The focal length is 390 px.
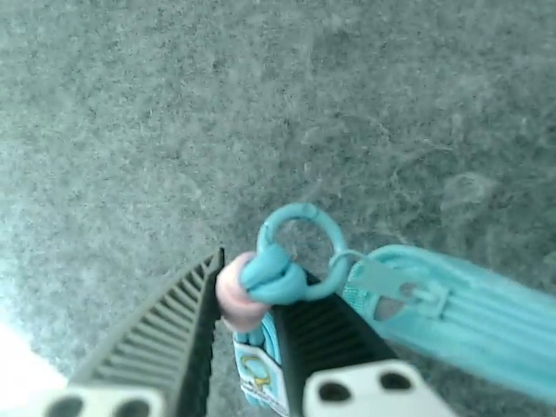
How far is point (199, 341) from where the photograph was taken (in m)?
0.09

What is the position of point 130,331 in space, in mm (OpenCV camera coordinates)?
(-32, 27, 87)

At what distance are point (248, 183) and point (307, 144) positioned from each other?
0.04m

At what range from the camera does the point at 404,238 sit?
19.0cm

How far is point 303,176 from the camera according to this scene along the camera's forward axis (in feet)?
0.65

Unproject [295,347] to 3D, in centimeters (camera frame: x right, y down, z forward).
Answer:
(0.4, 3.0, 8.6)

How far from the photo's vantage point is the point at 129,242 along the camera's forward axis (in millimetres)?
196

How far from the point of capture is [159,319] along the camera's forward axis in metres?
0.09

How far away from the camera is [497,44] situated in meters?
0.20

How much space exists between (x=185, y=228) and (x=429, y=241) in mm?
120

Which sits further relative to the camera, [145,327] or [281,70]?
[281,70]

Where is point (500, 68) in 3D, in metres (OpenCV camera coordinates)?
(0.115, -0.073, 0.201)

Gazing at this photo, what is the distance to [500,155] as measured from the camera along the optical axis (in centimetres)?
19.4

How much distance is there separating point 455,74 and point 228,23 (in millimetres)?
123

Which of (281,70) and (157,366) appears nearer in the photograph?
(157,366)

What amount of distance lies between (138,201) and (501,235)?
179mm

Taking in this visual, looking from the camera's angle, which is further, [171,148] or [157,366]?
[171,148]

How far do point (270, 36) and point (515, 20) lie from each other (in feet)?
0.42

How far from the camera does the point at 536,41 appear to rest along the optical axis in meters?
0.20

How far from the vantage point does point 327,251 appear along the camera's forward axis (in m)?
0.19

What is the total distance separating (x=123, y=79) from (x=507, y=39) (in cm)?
20.3
